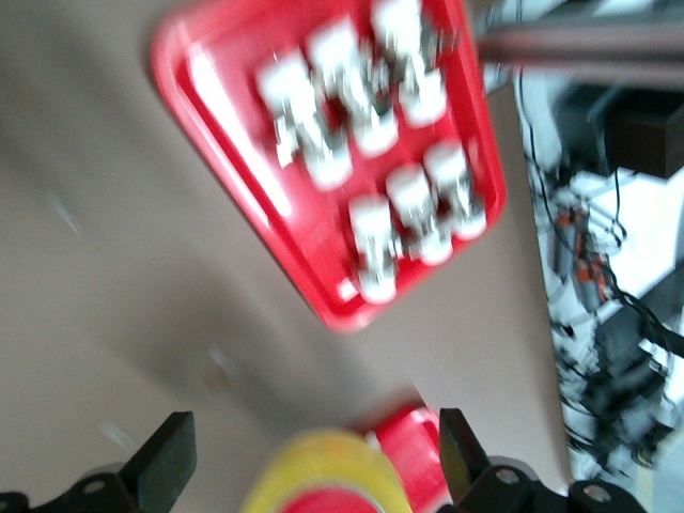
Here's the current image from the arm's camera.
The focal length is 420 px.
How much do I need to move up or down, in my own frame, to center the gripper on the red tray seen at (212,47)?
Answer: up: 8.4 in
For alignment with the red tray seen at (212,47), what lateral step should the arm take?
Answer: left: 3.6 in
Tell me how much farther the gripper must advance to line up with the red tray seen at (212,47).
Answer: 6.8 in
